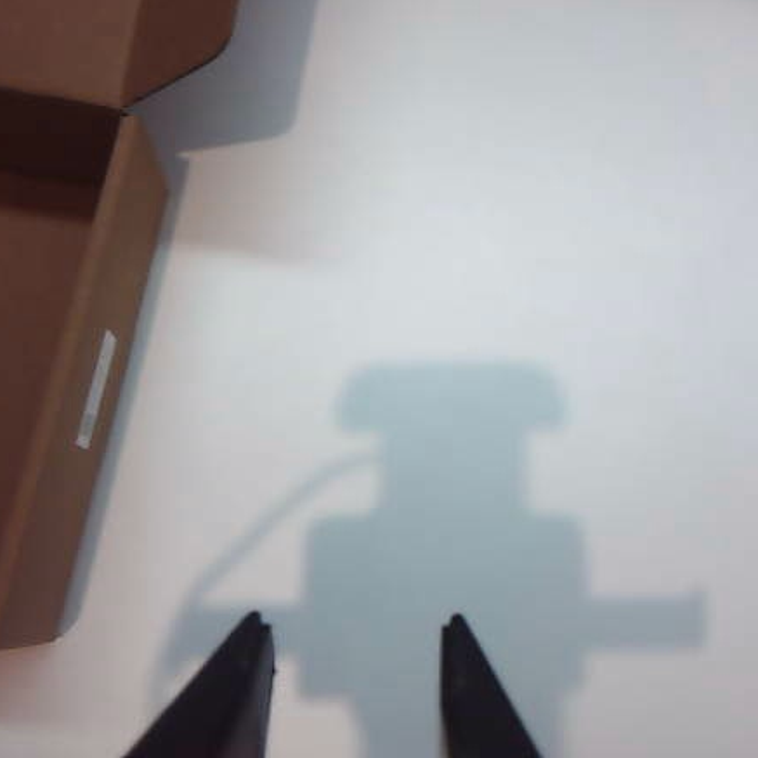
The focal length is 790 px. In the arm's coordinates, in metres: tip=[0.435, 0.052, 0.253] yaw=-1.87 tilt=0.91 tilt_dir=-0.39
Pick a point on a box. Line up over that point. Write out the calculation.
Box: pixel (18, 193)
Spot straight below the gripper: (345, 635)
Gap right in the picture ~ -0.150 m
Gap up in the picture ~ 0.175 m
Picture right, in the arm's axes = (cos(yaw), sin(yaw)) = (cos(-1.87), sin(-1.87)) = (-0.295, -0.956)
Picture up, in the arm's axes = (-sin(yaw), cos(yaw)) = (0.956, -0.295)
Move = gap right * picture right + gap up * picture up = -0.150 * (-0.295, -0.956) + 0.175 * (0.956, -0.295) = (0.212, 0.092) m
New position = tip + move = (0.435, 0.052) + (0.212, 0.092) = (0.647, 0.144) m
Distance to move = sqrt(0.212**2 + 0.092**2) = 0.231 m
Lined up before the move (within 0.02 m)? 0.231 >= 0.02, so no
